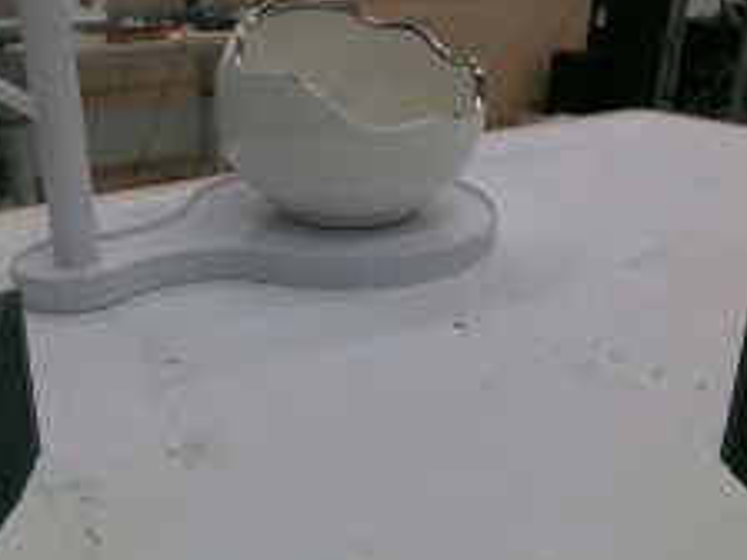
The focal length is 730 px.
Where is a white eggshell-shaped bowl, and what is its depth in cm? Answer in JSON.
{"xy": [391, 108], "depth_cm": 40.4}
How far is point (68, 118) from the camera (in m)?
0.296
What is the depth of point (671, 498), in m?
0.199
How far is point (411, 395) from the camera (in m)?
0.248
